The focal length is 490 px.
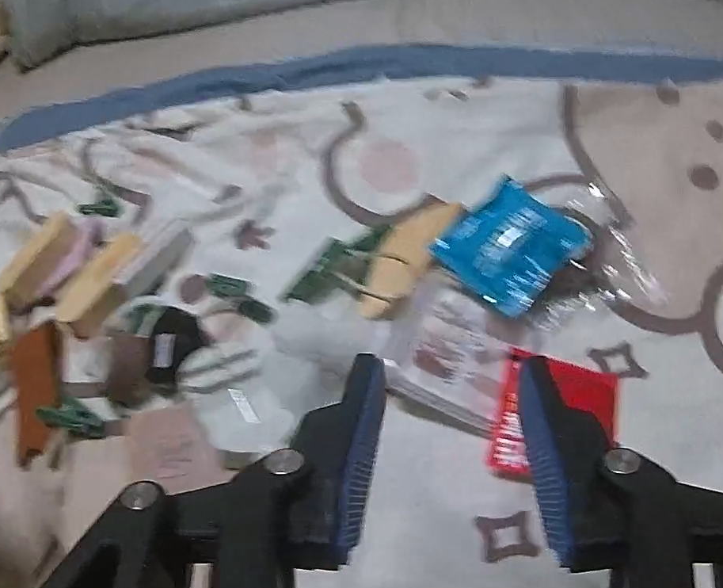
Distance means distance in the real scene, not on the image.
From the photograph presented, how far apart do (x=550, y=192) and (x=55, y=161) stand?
46.5 centimetres

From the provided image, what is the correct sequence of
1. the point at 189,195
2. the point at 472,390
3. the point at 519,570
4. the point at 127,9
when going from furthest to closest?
the point at 127,9
the point at 189,195
the point at 472,390
the point at 519,570

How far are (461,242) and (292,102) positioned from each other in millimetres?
196

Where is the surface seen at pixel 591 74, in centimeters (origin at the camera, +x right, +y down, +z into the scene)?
(18.5, -18.1, 34.1)

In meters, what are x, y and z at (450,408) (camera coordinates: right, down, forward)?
(0.041, 0.056, 0.229)

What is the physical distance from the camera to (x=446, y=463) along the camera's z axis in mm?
226

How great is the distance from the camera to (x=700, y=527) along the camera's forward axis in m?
0.06

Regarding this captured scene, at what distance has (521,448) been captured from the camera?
8.11 inches

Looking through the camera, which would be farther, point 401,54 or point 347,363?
point 401,54

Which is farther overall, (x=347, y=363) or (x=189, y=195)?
(x=189, y=195)

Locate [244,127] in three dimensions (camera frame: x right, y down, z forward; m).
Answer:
(-0.097, -0.129, 0.366)

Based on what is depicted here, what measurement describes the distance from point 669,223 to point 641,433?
0.479 feet

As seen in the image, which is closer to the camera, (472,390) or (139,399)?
(472,390)

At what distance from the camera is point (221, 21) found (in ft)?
1.92

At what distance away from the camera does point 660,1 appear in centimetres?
45.2

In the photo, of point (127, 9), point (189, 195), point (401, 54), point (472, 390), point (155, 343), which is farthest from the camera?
point (127, 9)

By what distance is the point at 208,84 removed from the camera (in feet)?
1.39

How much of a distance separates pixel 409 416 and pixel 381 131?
205 mm

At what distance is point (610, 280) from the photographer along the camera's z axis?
0.837 ft

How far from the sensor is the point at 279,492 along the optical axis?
0.07 metres

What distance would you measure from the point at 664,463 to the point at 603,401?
47 mm

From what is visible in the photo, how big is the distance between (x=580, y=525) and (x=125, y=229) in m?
0.38

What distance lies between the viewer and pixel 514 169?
31.6 cm
